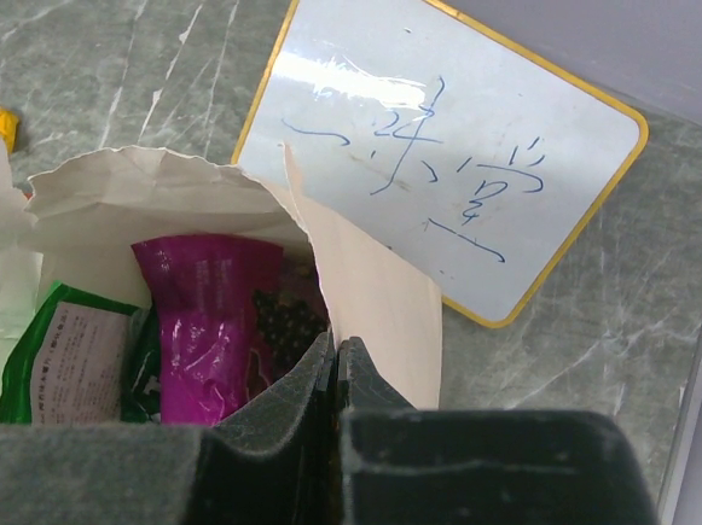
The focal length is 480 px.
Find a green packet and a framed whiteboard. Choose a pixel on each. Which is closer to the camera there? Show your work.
Green packet: at (73, 362), depth ≈ 26.4 cm
Framed whiteboard: at (446, 157), depth ≈ 39.8 cm
Depths: 26.4 < 39.8
Answer: green packet
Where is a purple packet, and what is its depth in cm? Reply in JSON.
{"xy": [207, 326], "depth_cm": 29.4}
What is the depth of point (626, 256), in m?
0.474
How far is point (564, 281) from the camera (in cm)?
47.0
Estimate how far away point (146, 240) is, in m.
0.291
